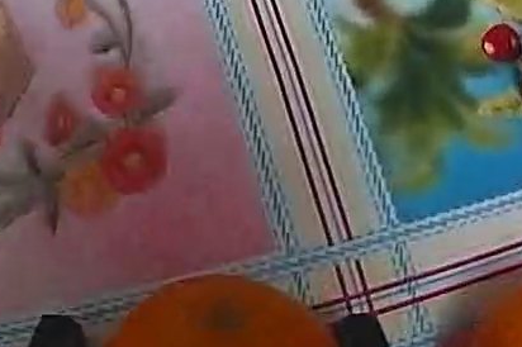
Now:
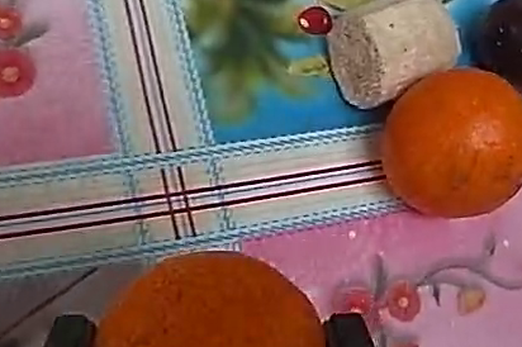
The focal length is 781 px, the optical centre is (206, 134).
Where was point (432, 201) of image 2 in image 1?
out of view
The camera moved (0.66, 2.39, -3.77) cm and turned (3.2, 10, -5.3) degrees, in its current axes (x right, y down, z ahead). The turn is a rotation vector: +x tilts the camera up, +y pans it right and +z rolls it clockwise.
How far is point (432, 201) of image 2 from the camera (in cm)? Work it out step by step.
Match in image 1: out of view, so can't triangulate
Depth by eye ≈ 16.7 cm
